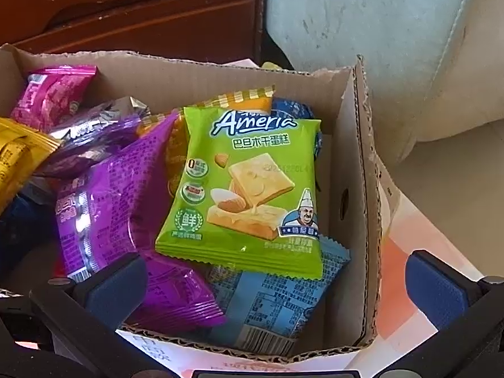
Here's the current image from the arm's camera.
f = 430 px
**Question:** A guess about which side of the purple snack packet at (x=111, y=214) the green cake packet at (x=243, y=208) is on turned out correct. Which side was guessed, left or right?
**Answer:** right

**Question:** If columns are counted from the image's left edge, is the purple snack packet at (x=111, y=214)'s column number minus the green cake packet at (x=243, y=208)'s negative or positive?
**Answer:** negative

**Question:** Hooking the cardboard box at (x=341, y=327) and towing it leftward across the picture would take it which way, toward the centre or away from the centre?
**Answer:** toward the centre

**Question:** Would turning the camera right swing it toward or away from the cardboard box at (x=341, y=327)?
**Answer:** toward

